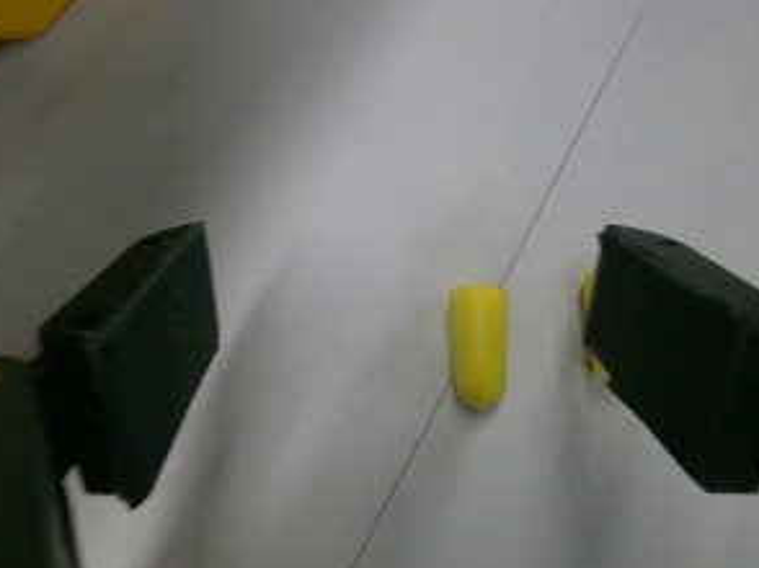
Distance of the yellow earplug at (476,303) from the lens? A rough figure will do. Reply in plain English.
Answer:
5 inches or so.
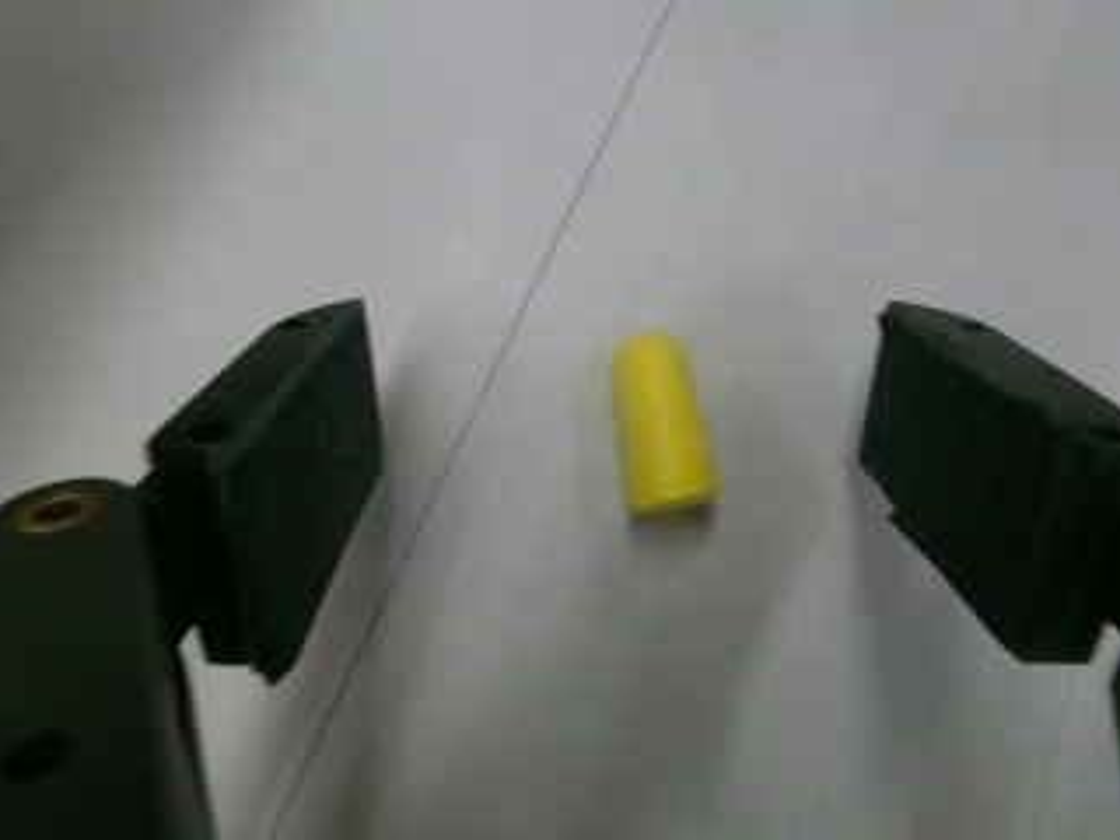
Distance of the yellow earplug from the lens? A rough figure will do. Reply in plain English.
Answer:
4 inches or so.
